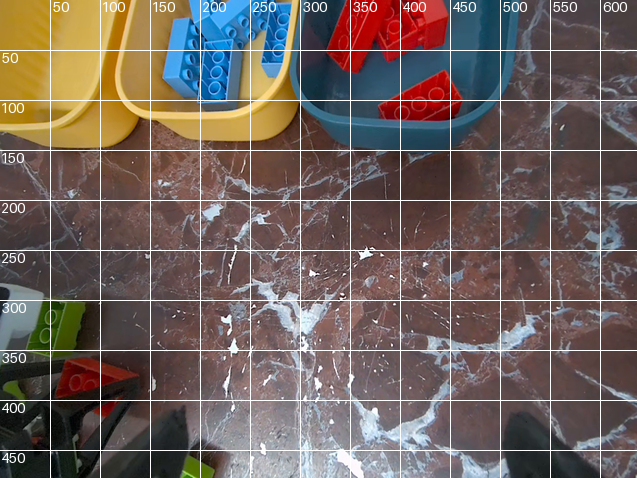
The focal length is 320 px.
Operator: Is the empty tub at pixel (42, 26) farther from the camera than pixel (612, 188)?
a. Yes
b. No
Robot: a
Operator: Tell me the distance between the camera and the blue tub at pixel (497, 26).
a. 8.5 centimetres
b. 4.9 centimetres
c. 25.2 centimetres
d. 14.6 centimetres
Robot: c
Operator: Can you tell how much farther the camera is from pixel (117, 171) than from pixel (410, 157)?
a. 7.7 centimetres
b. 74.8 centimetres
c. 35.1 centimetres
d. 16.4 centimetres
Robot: a
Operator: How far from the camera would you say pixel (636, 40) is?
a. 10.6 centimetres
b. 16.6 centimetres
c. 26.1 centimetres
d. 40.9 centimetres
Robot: c
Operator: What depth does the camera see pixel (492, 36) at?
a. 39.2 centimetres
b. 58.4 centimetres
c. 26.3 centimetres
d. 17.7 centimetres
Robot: c
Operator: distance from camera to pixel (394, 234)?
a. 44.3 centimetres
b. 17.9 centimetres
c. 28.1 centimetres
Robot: c
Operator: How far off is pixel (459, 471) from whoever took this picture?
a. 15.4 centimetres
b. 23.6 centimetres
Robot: b
